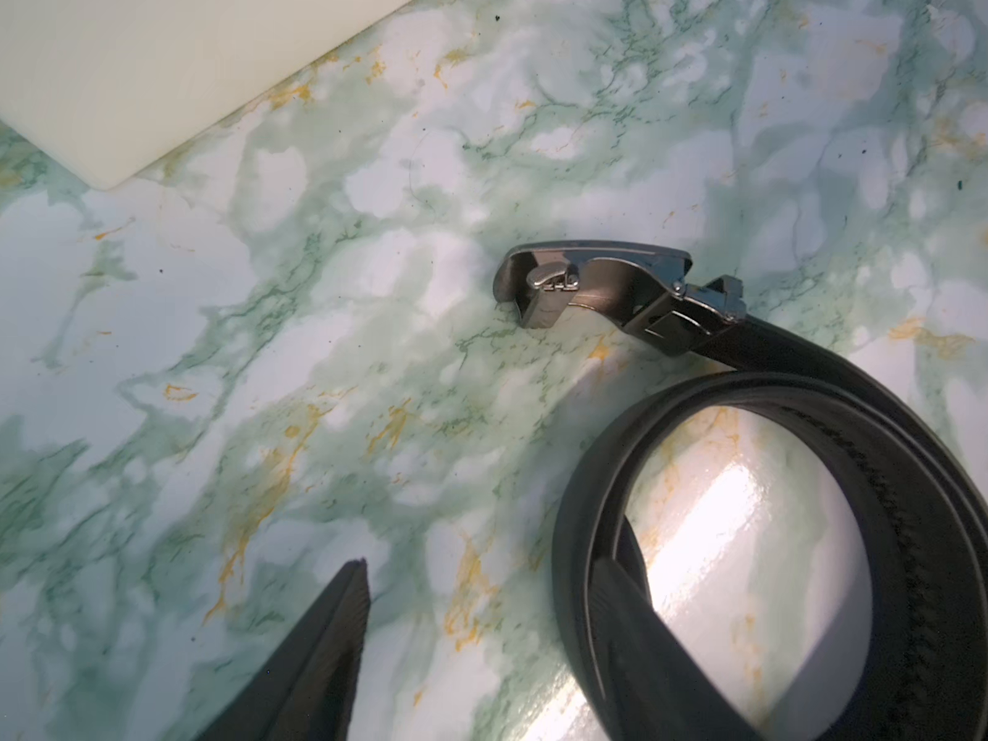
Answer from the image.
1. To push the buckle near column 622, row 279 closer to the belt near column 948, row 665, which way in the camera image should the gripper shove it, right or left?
right
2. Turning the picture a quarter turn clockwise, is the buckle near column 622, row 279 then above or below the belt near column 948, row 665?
above
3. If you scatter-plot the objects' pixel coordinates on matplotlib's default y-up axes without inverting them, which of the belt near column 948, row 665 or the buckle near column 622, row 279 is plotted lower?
the buckle
